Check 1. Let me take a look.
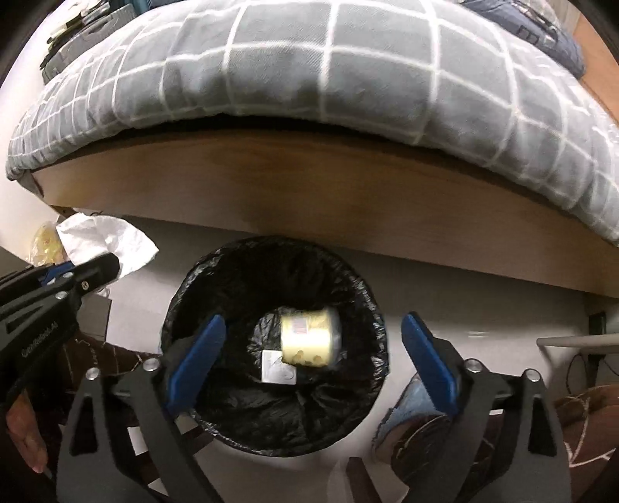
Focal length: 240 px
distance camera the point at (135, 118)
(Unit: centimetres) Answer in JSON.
{"value_cm": 10.6}
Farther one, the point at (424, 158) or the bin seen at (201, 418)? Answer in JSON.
{"value": "bin seen at (201, 418)"}
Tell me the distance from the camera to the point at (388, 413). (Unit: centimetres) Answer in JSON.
{"value_cm": 43.0}
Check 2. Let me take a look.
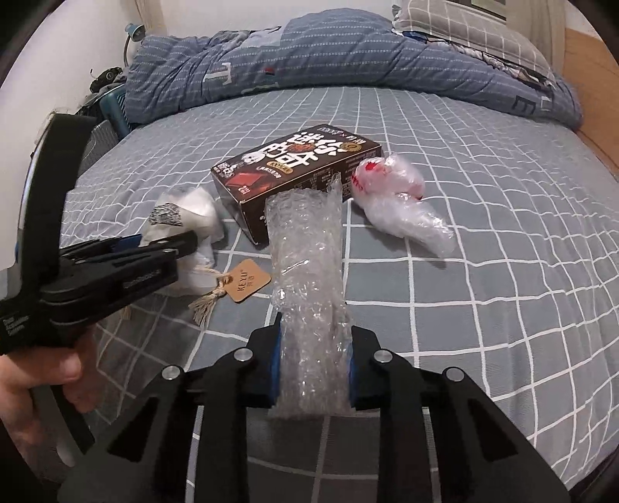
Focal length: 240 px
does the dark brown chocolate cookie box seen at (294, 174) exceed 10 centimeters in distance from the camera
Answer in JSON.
{"value": true}
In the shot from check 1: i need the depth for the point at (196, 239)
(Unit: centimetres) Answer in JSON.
{"value_cm": 58.6}
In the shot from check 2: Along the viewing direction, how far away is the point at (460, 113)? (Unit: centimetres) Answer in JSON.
{"value_cm": 45.1}
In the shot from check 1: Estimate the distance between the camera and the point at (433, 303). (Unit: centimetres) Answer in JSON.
{"value_cm": 51.6}
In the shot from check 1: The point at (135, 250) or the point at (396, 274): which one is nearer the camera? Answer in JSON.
{"value": "point at (135, 250)"}
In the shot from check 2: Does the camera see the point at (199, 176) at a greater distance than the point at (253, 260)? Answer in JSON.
{"value": true}
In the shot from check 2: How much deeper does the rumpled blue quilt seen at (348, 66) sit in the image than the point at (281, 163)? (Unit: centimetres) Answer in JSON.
{"value_cm": 36.1}
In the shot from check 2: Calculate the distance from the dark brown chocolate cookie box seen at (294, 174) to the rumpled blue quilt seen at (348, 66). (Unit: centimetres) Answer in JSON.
{"value_cm": 63.9}
